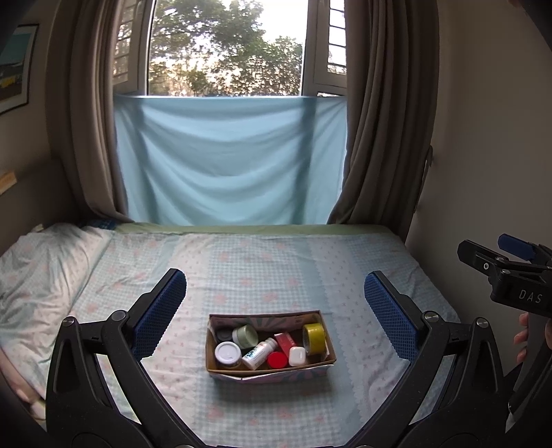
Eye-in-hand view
Can you tell if pixel [116, 96] is more than 33 cm away from the camera? True or false? true
Could you estimate how far pixel [153, 191] is from the camera? A rough figure will do. Tell me briefly. Estimated at 112 cm.
depth of pixel [116, 157] relative to pixel [348, 299], how much more
A rough figure will do. Tell me briefly. I'd say 19 cm.
Camera distance of pixel [134, 294]? A rough figure will do. Tell me briefly. The camera is 62 cm from pixel [134, 294].
What's the range from the camera to pixel [246, 156]? A rough figure will do. Tell me briefly. I'd estimate 108 cm.
From this vantage point, how far off is pixel [178, 211]? A rough figure will do. Tell me briefly. It's 120 cm away.
Kindly provide the distance between pixel [116, 157] and pixel [153, 191]. A rough figure will do. Tell me briefly. It's about 32 cm.
